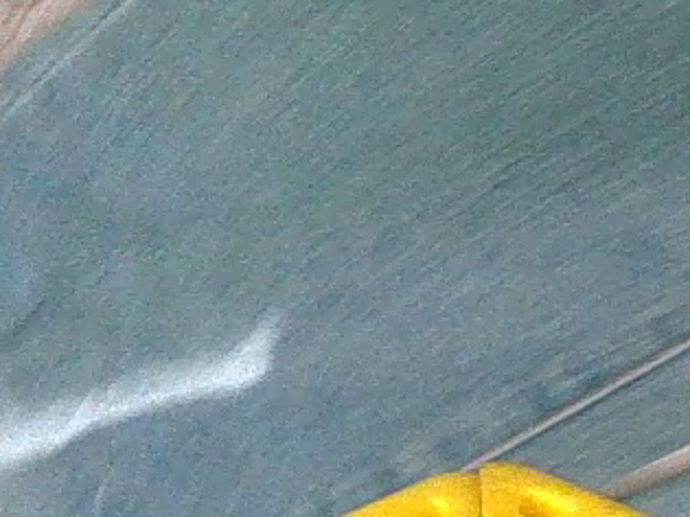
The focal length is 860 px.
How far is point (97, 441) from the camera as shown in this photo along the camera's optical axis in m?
0.30

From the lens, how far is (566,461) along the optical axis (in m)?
0.21

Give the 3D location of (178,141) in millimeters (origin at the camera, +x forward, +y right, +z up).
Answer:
(266, -49, 36)

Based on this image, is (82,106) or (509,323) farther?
(82,106)

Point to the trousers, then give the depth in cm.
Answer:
(642, 101), 19.1 cm

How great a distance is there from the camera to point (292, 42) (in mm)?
239

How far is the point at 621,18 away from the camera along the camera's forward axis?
19.0 centimetres

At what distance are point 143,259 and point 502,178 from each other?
0.407 ft

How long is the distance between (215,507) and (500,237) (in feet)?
0.43

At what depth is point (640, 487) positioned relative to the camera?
0.675 feet

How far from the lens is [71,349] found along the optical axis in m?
0.30

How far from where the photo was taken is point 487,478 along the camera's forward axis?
8.8 cm

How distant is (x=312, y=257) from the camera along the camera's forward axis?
0.809 ft

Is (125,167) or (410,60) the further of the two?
(125,167)

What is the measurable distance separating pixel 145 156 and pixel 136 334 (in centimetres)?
5.7

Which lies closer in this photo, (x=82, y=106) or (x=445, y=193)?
(x=445, y=193)

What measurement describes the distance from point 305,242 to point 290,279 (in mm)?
12

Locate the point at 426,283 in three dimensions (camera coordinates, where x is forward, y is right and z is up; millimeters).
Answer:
(229, 22, -7)
